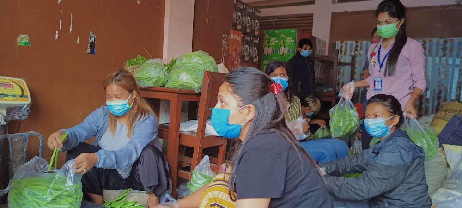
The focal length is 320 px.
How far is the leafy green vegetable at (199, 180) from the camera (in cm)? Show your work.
Opposite edges: (186, 187), (212, 170)
True size ≈ 21.6 cm
Apparent size = √((212 - 186)² + (187 - 170)²) = 31 px
Depth = focal length × true size / apparent size = 320 × 21.6 / 31 = 223.0 cm
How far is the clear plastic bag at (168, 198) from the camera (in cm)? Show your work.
Opposite edges: (159, 200), (176, 200)
True size ≈ 12.7 cm
Apparent size = 176 - 159 = 17 px
Depth = focal length × true size / apparent size = 320 × 12.7 / 17 = 239.1 cm
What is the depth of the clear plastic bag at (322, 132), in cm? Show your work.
Opposite edges: (313, 134), (331, 134)
True size ≈ 20.8 cm
Apparent size = 331 - 313 = 18 px
Depth = focal length × true size / apparent size = 320 × 20.8 / 18 = 369.8 cm
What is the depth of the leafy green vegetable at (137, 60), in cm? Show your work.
Opposite edges: (126, 65), (144, 57)
True size ≈ 18.4 cm
Apparent size = √((144 - 126)² + (65 - 57)²) = 20 px
Depth = focal length × true size / apparent size = 320 × 18.4 / 20 = 294.4 cm
